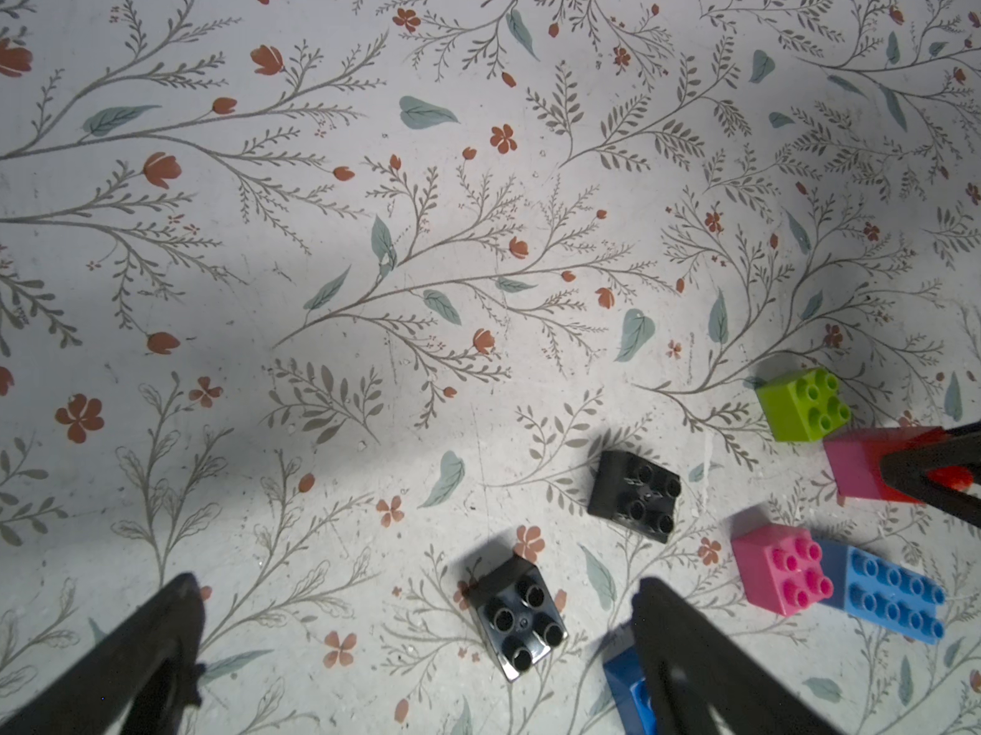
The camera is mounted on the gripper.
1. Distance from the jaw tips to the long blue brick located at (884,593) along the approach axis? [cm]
Estimated 8.4 cm.
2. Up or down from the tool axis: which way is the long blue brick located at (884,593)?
You'd move down.
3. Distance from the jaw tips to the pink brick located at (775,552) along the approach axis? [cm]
Estimated 8.5 cm.
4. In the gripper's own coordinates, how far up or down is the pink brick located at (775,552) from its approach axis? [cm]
You'd move 8.8 cm down.
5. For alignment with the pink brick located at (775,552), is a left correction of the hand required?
no
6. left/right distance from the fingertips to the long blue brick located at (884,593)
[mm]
Just about 243 mm right.
